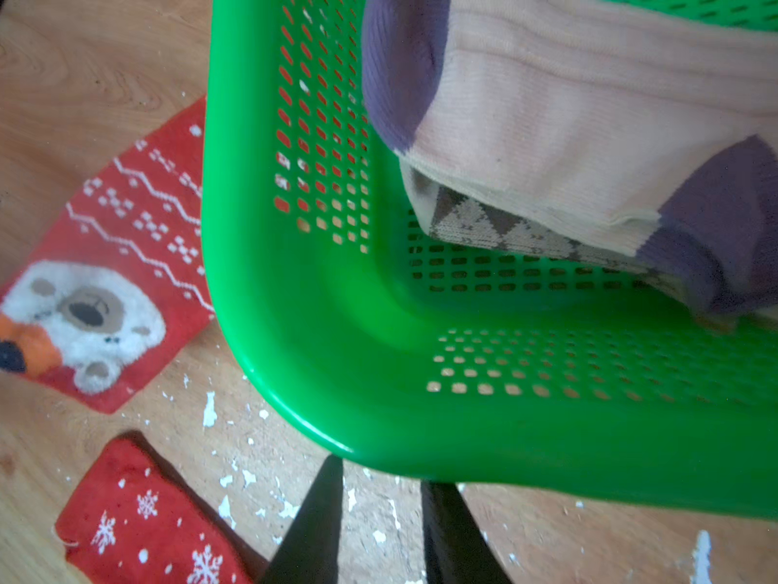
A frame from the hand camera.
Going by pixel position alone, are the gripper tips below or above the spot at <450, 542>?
above
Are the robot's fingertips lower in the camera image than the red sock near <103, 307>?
yes
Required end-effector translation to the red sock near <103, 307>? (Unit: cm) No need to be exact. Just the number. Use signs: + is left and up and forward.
[14, 1, 7]
